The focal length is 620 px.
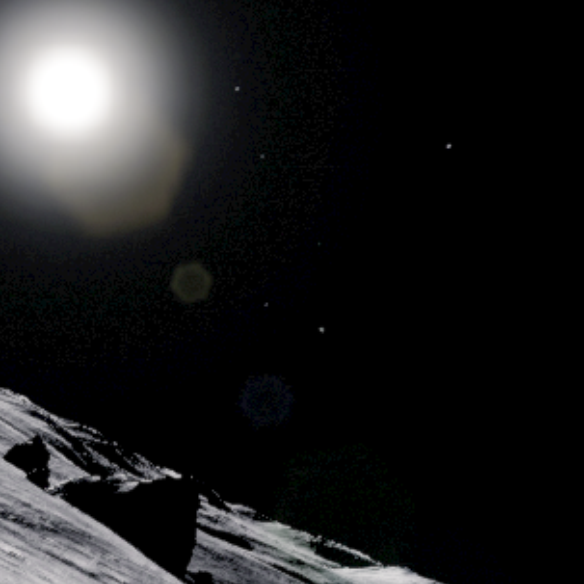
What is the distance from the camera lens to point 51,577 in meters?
17.5

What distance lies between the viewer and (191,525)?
44.5m

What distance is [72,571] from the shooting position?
64.3 feet

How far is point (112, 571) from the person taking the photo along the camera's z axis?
22.8 metres

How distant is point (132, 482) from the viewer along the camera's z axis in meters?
46.8

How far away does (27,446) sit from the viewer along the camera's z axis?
218 ft

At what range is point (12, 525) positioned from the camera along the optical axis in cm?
2206
